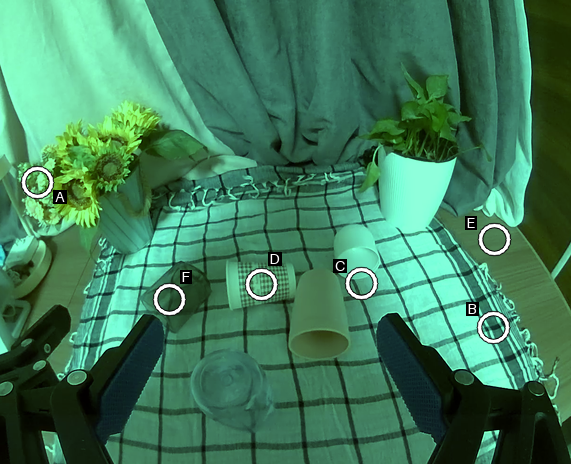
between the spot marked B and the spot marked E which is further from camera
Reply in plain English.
My answer is the spot marked E.
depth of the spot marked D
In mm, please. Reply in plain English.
Somewhere near 370 millimeters.
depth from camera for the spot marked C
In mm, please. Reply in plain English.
Depth: 415 millimeters.
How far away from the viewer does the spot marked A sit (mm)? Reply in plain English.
It's 314 millimeters away.
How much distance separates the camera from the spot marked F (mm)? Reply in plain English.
It's 396 millimeters away.
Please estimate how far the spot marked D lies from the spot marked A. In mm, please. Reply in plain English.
About 376 millimeters.
